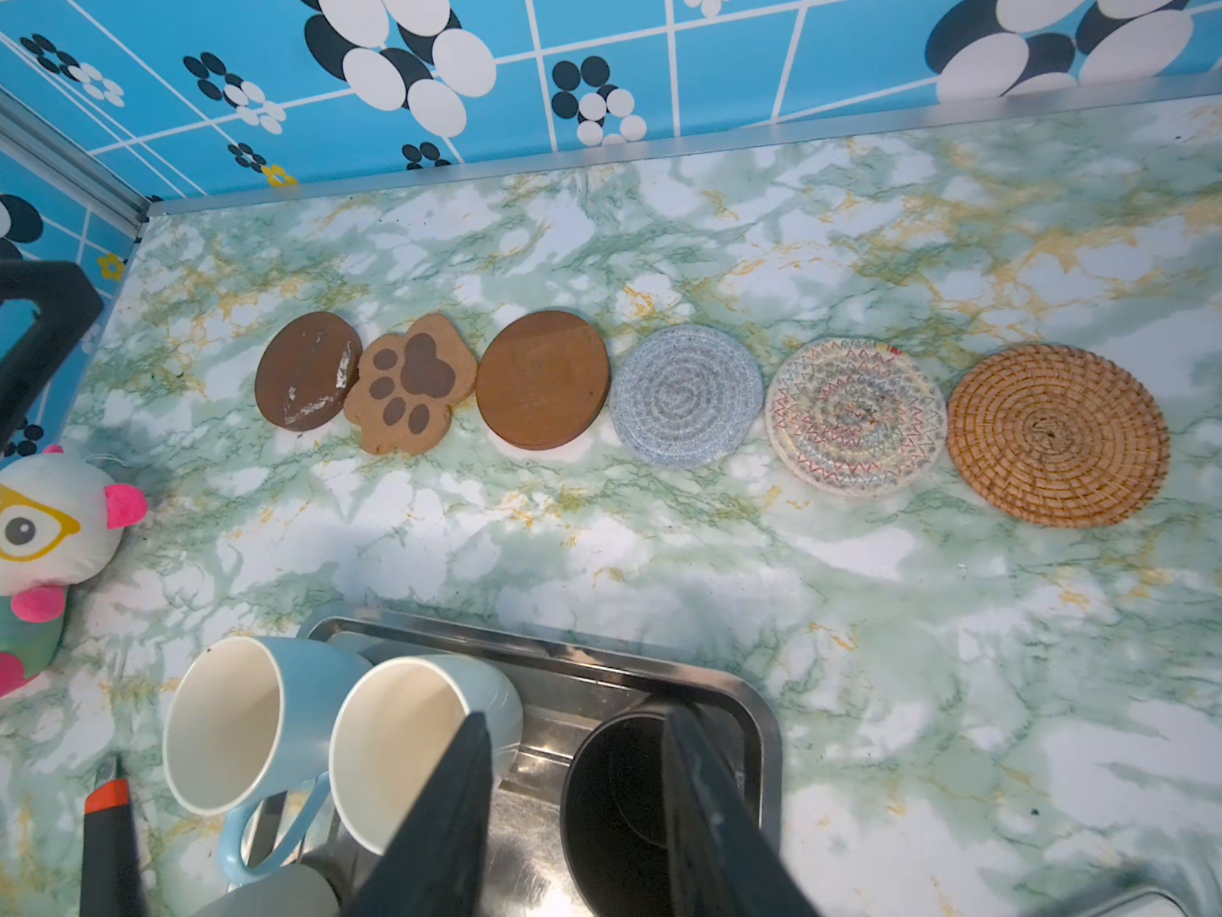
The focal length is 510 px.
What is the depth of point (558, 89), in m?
0.461
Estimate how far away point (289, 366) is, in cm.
48.7
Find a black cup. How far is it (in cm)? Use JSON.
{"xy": [612, 813], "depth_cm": 29.3}
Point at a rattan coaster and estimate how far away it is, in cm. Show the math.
Location: (1060, 434)
Opposite edges: (1055, 525), (1063, 346)
Apparent span = √((1063 − 1055)² + (525 − 346)²) = 179 px
Actual span ≈ 10.7 cm
Distance from the camera = focal length × actual span ÷ apparent span = 510 × 10.7 ÷ 179 = 30.5 cm
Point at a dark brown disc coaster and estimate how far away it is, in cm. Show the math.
Location: (545, 364)
Opposite edges: (499, 436), (588, 324)
Apparent span = √((588 − 499)² + (436 − 324)²) = 143 px
Actual span ≈ 10.9 cm
Distance from the camera = focal length × actual span ÷ apparent span = 510 × 10.9 ÷ 143 = 38.9 cm
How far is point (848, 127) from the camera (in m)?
0.428
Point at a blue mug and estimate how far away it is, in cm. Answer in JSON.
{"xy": [260, 695], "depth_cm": 34.2}
